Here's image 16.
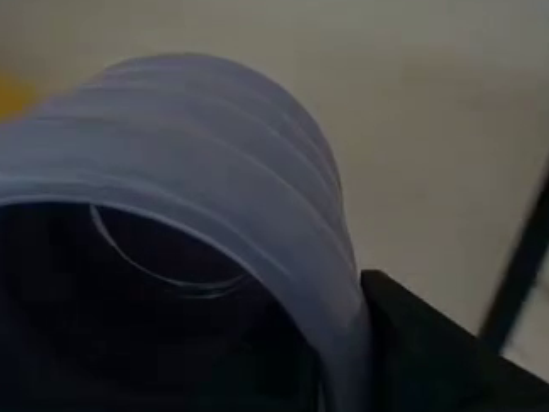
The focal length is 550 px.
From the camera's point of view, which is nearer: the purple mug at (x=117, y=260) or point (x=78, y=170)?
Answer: point (x=78, y=170)
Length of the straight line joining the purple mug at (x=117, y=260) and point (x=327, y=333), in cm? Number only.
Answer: 9.2
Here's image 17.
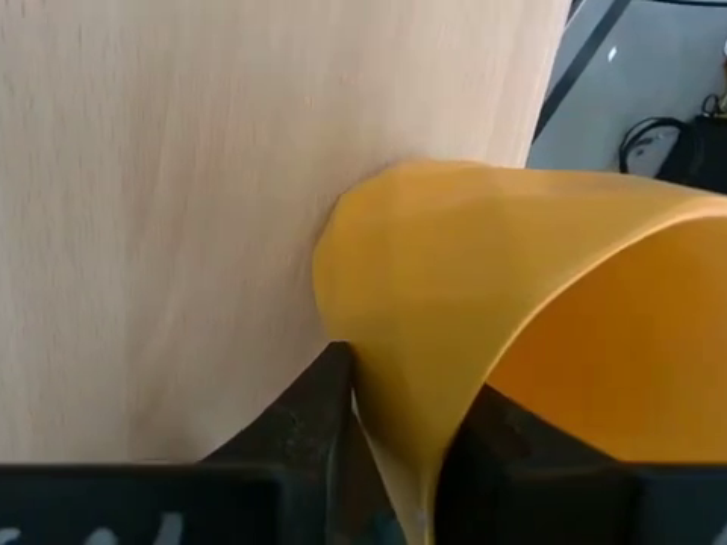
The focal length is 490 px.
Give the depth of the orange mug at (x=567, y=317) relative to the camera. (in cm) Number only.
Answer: 14.4
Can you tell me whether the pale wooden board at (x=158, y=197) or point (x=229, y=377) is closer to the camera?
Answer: pale wooden board at (x=158, y=197)
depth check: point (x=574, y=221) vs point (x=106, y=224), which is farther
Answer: point (x=106, y=224)
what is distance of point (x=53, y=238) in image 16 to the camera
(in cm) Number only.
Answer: 14.6
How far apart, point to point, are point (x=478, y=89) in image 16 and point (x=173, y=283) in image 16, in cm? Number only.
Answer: 12.6
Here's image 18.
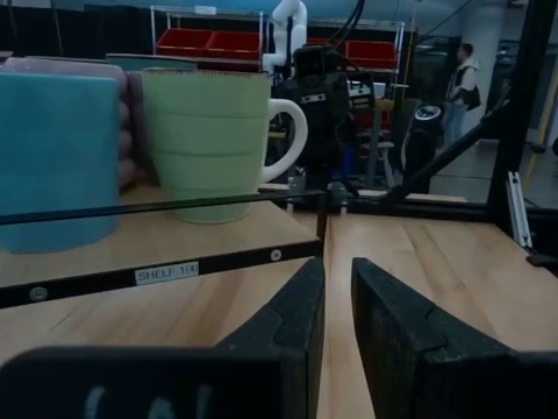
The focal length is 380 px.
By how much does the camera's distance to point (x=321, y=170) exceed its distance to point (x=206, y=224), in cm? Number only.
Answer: 46.7
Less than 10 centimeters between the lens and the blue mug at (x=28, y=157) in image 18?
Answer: no
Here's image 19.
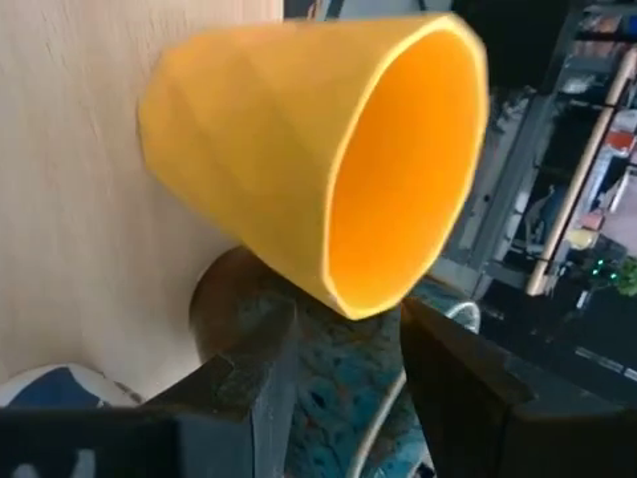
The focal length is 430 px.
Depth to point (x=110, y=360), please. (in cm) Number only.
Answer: 18.8
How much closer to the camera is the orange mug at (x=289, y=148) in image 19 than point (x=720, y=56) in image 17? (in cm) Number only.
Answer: 201.1
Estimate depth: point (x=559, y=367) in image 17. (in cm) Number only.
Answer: 14.2
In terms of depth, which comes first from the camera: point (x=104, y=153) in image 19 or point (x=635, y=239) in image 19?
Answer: point (x=104, y=153) in image 19
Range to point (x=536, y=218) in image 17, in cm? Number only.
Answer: 8.6
